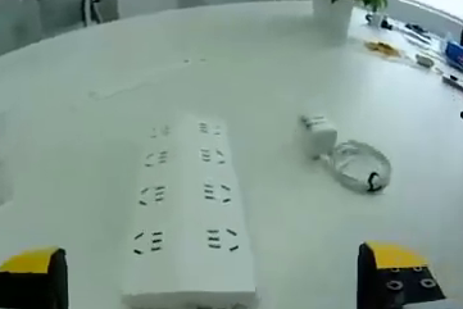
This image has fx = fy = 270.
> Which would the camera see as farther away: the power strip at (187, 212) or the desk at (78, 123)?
The desk
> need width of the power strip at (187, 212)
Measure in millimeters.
About 88 mm
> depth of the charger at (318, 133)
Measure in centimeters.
About 27.6 cm
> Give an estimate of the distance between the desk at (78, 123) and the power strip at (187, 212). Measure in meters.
About 0.239 m
